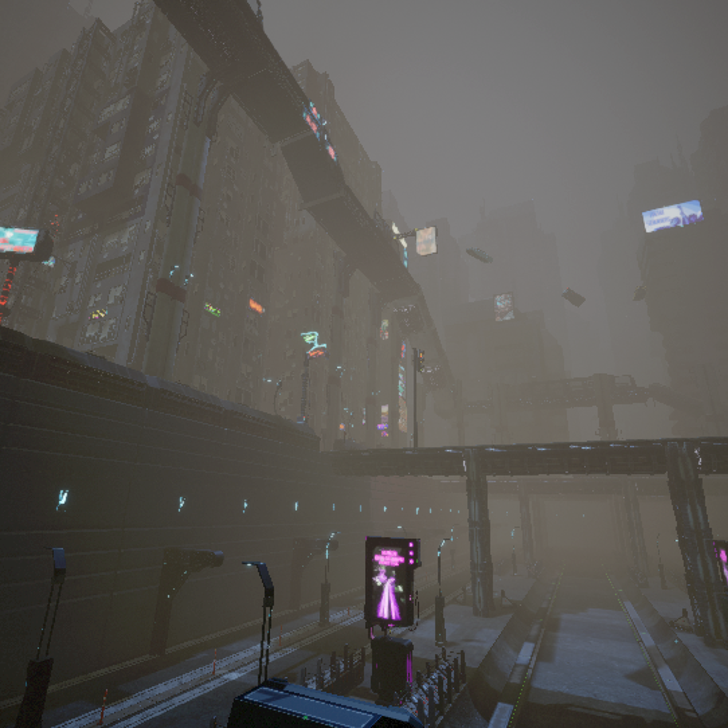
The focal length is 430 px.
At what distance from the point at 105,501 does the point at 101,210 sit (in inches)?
1290

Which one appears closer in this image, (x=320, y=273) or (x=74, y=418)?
(x=74, y=418)

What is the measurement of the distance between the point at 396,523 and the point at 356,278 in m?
43.4

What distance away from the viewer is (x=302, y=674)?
52.8ft

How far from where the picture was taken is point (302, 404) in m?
38.9

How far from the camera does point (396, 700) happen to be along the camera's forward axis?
14.1 meters

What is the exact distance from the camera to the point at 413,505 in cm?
5811

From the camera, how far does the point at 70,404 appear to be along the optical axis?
61.8 feet

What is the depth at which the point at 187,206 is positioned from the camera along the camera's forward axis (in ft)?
109

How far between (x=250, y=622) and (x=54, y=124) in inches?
2092

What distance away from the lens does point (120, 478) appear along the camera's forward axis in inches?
815

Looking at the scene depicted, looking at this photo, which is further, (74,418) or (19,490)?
(74,418)

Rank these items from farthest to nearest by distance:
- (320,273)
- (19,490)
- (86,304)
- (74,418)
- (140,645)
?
(320,273) > (86,304) > (140,645) > (74,418) > (19,490)

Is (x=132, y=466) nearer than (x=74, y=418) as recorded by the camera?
No

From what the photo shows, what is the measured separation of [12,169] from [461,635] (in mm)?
72225

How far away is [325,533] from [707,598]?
2645 centimetres

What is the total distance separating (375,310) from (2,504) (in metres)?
52.2

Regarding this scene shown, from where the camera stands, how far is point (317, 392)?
5719cm

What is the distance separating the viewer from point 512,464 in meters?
32.6

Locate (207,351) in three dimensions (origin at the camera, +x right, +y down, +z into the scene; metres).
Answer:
(-14.86, -1.17, 40.24)

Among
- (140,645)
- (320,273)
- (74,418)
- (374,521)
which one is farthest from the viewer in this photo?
(320,273)

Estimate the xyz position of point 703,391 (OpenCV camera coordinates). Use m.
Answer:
(51.59, 4.29, 67.05)

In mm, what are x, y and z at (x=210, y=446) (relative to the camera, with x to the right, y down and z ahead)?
(-9495, 5102, 26026)
